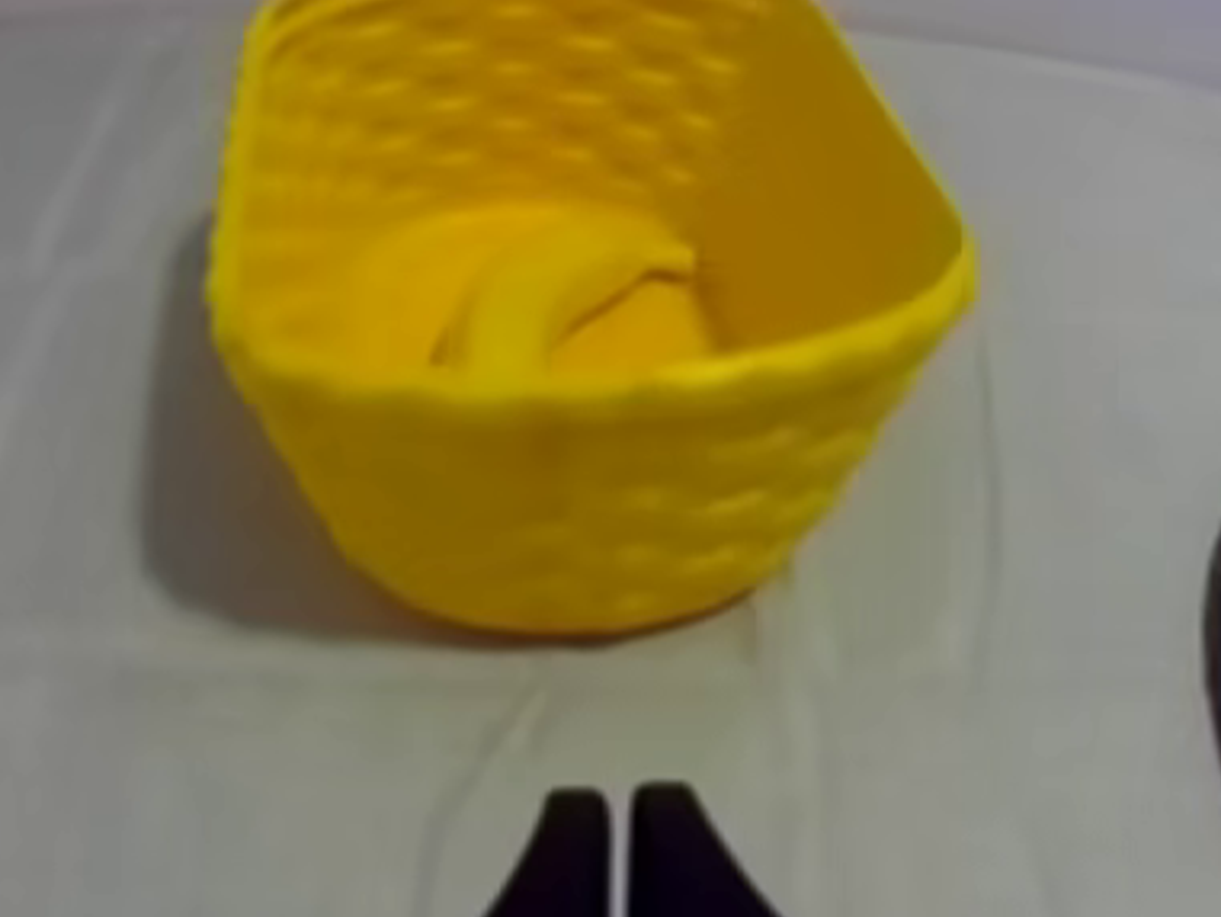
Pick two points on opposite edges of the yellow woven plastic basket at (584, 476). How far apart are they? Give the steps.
True size ≈ 17.9 cm
Edges: (213, 315), (963, 315)
Size in the image = 963 − 213 = 750 px
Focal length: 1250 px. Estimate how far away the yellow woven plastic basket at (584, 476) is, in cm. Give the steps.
Distance from the camera = focal length × true size ÷ size in the image = 1250 × 17.9 ÷ 750 = 29.8 cm
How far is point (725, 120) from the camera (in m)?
0.44
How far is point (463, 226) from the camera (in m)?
0.47
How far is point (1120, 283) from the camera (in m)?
0.49
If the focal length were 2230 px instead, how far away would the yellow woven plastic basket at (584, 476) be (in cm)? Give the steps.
Distance from the camera = focal length × true size ÷ size in the image = 2230 × 17.9 ÷ 750 = 53.2 cm
